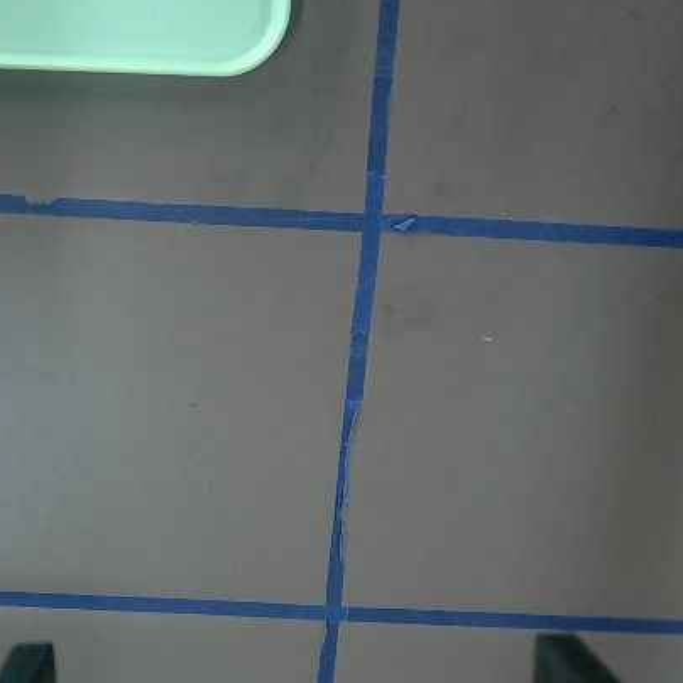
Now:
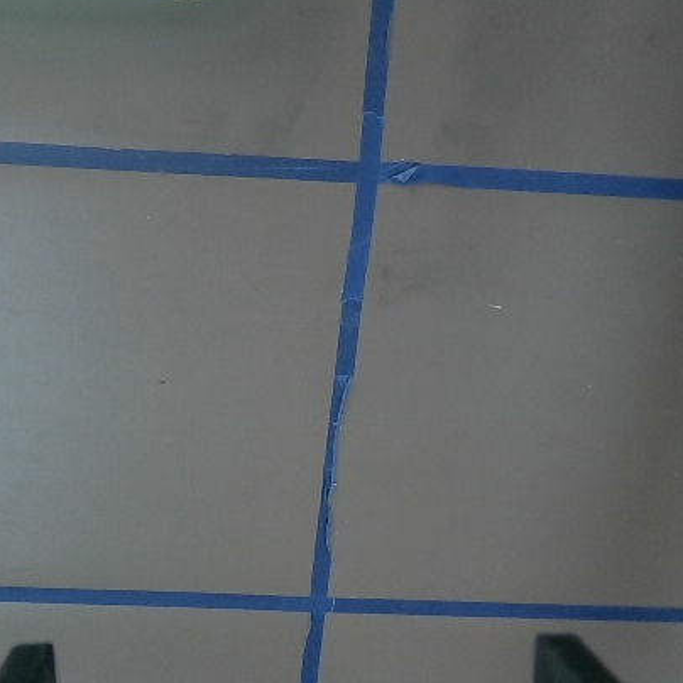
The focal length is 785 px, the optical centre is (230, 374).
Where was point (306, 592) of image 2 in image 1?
[322, 601]
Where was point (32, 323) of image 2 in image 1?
[82, 353]
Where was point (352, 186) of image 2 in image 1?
[358, 235]
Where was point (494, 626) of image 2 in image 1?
[495, 635]
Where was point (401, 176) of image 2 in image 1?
[400, 226]
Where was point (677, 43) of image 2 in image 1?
[634, 113]
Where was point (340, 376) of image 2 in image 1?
[350, 401]
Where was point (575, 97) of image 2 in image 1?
[549, 159]
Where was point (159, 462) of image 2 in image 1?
[190, 478]
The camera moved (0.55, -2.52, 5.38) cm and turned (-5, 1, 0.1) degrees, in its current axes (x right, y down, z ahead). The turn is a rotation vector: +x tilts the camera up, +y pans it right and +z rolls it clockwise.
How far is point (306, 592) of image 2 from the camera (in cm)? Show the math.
Same point in image 1: (322, 601)
Lens distortion: small
Corrected for the turn = (322, 601) rotated by (5, -1, -0.1) degrees = (307, 528)
Shift in y = 528 - 592 = -64 px
Pixels from centre = 528 - 374 = 154 px
Depth = (focal length * move down - pixels from centre * move ahead) / shift = (785 * (-2.52) - 154 * 5.38) / (-64) = (-1978.2 - 828.52) / (-64) = -2806.72 / (-64) = 43.9 cm
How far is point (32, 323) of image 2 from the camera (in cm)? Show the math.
Same point in image 1: (82, 353)
Lens distortion: small
Corrected for the turn = (82, 353) rotated by (5, -1, -0.1) degrees = (67, 284)
Shift in y = 284 - 323 = -39 px
Pixels from centre = 284 - 374 = -90 px
Depth = (focal length * move down - pixels from centre * move ahead) / shift = (785 * (-2.52) - (-90) * 5.38) / (-39) = (-1978.2 - (-484.2)) / (-39) = -1494 / (-39) = 38.3 cm
